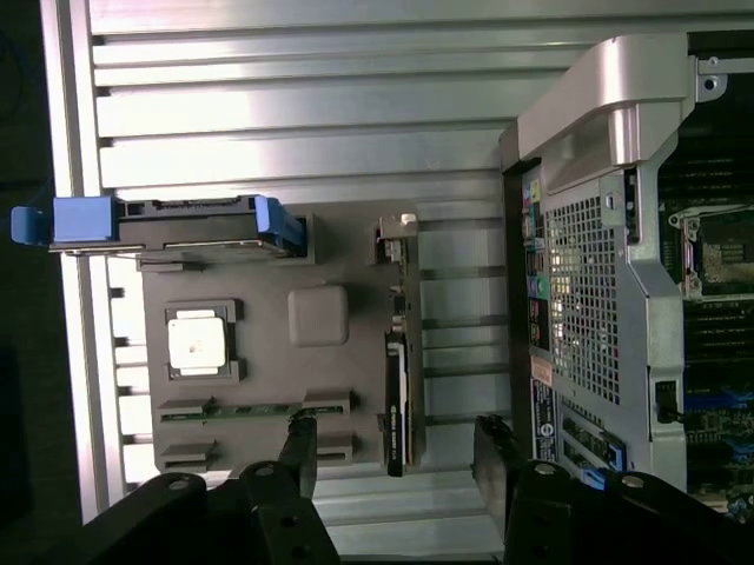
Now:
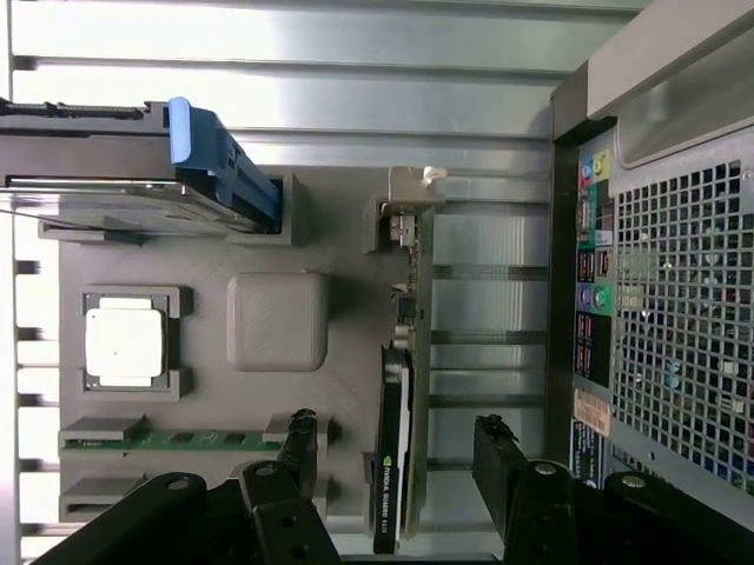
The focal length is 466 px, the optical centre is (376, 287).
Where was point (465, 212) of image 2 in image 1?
[442, 228]
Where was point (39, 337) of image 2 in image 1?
[128, 343]
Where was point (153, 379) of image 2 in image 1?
[219, 368]
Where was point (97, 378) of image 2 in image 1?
[178, 370]
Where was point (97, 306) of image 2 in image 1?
[175, 317]
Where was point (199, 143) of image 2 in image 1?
[272, 218]
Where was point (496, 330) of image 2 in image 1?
[472, 316]
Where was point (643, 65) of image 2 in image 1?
[546, 130]
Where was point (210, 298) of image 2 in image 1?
[256, 306]
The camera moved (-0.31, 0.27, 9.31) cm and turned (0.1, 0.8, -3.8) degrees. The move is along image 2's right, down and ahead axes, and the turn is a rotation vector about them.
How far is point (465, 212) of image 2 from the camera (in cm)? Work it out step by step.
In image 1: (442, 228)
Lens distortion: small
With the camera's turn undone = (442, 228) rotated by (-0.1, -0.8, 3.8) degrees = (439, 233)
Shift in x = 439 − 465 = -26 px
Pixels from centre = 439 − 376 = 63 px
Depth = (focal length × move right − pixels from centre × move ahead) / shift = (466 × (-0.31) − 63 × 9.31) / (-26) = (-144.46 − 586.53) / (-26) = -730.99 / (-26) = 28.1 cm
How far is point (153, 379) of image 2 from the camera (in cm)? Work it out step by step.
In image 1: (219, 368)
Lens distortion: small
With the camera's turn undone = (219, 368) rotated by (-0.1, -0.8, 3.8) degrees = (207, 358)
Shift in x = 207 − 153 = 54 px
Pixels from centre = 207 − 376 = -169 px
Depth = (focal length × move right − pixels from centre × move ahead) / shift = (466 × (-0.31) − (-169) × 9.31) / 54 = (-144.46 − (-1573.39)) / 54 = 1428.93 / 54 = 26.5 cm
